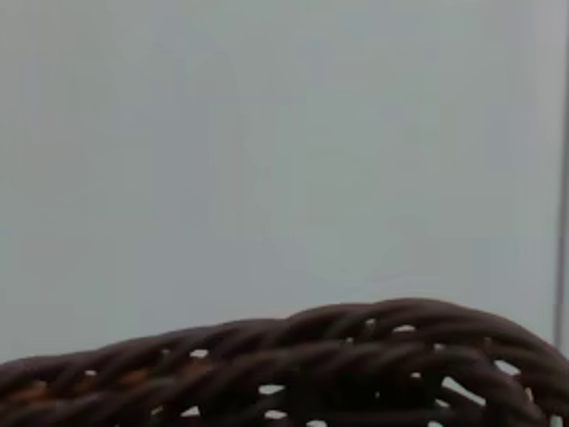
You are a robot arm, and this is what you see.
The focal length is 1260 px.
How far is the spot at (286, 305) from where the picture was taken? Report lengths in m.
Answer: 0.528 m
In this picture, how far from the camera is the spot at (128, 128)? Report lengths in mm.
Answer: 588 mm
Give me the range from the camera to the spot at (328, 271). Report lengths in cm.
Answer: 51.5 cm
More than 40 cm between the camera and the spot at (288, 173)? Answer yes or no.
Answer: yes
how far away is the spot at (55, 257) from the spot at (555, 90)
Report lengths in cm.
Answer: 27.7 cm
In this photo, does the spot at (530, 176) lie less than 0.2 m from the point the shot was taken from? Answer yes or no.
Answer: no
